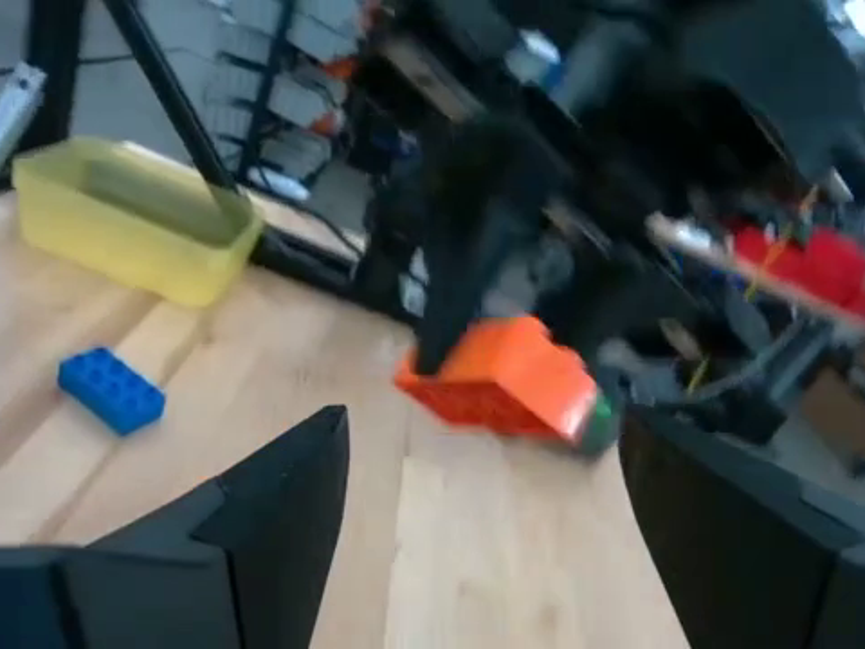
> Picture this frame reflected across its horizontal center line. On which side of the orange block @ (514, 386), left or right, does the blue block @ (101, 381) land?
left
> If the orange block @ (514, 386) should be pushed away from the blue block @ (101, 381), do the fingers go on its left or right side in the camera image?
left
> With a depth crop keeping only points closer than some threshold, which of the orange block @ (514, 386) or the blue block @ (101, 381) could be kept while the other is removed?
the orange block
